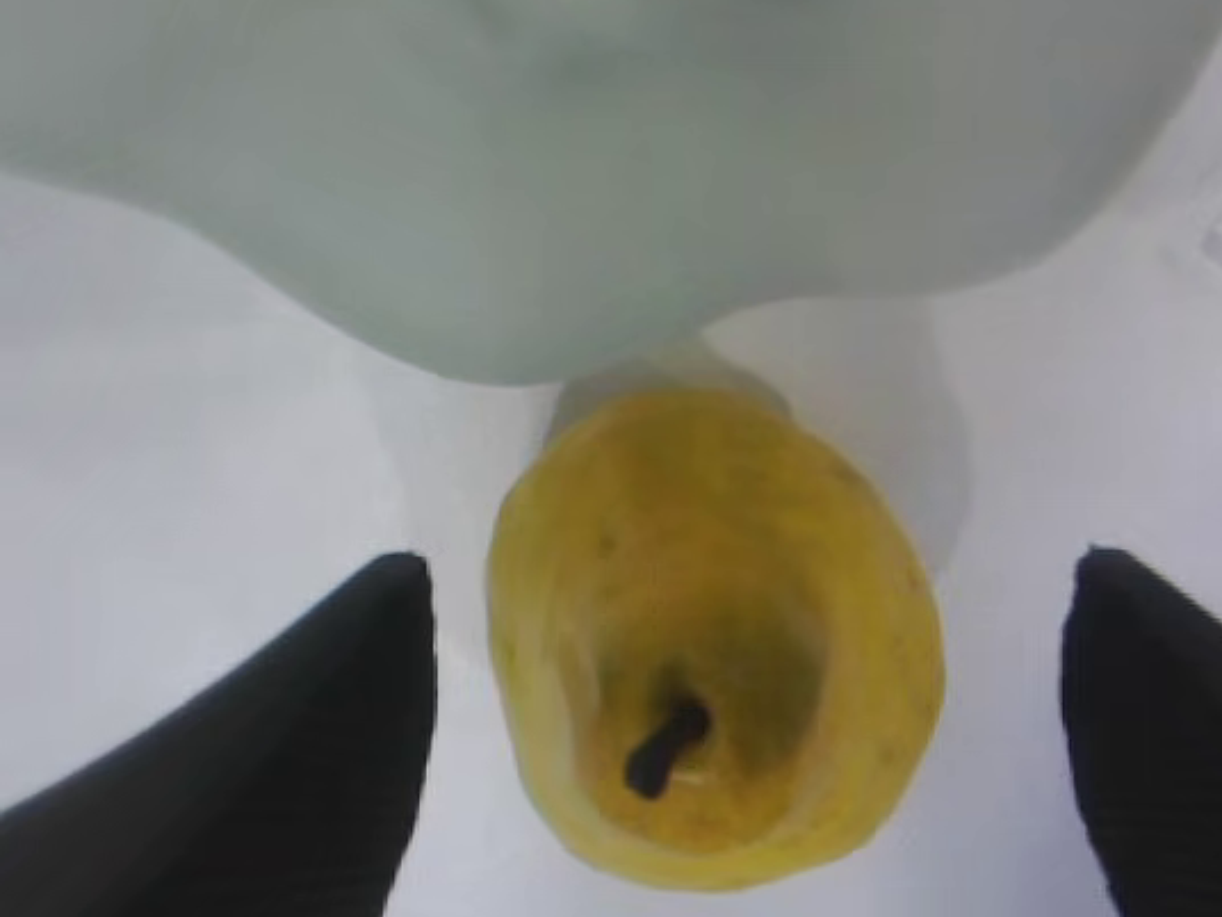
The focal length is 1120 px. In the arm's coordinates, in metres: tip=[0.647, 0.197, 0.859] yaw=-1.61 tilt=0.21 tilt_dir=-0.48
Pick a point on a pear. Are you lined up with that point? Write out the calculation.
Pear: pixel (712, 671)
Where the gripper would land: (736, 570)
Error right in the picture: about -0.004 m
Error up in the picture: about -0.008 m
Picture right, in the arm's axes = (cos(yaw), sin(yaw)) = (cos(-1.61), sin(-1.61)) = (-0.039, -0.999)
Picture up, in the arm's axes = (-sin(yaw), cos(yaw)) = (0.999, -0.039)
Move = error right * picture right + error up * picture up = -0.004 * (-0.039, -0.999) + (-0.008) * (0.999, -0.039) = (-0.008, 0.004) m
Goal = tip + move = (0.647, 0.197) + (-0.008, 0.004) = (0.639, 0.201) m
Distance to move = sqrt((-0.008)^2 + 0.004^2) = 0.009 m
Lined up (within 0.02 m)? 0.009 < 0.02, so yes
